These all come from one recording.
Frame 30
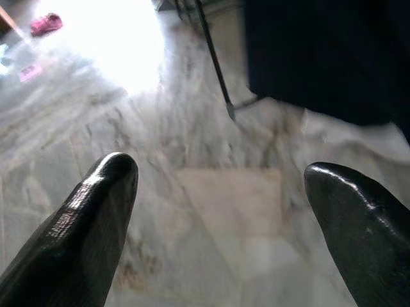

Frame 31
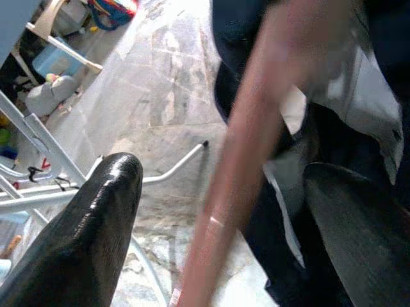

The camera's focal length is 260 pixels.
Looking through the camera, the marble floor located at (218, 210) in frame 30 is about 80 cm away.
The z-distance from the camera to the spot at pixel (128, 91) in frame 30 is 115 cm.
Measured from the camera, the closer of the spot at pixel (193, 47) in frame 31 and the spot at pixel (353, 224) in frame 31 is the spot at pixel (353, 224) in frame 31.
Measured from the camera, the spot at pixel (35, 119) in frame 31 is 54 cm away.
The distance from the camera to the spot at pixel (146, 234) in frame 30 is 79 cm.
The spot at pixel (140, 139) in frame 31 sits 118 cm from the camera.
